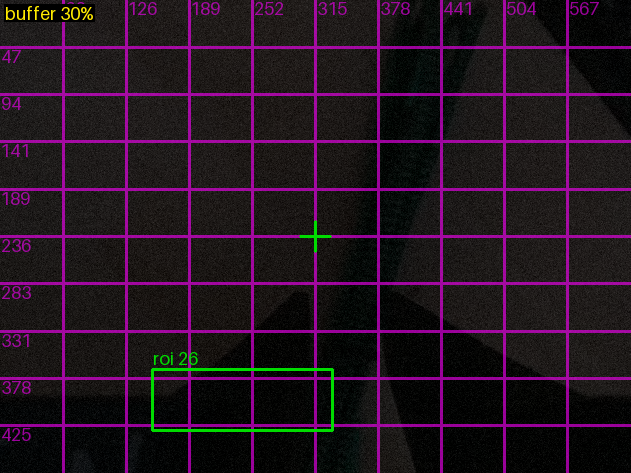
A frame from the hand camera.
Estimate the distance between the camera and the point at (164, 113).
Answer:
5.0 inches
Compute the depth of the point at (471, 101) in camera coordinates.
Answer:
5.5 inches
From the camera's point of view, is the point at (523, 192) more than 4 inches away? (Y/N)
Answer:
Y
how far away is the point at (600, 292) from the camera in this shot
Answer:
5.7 inches
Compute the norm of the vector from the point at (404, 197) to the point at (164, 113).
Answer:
3.0 inches
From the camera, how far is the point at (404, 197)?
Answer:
4.9 inches
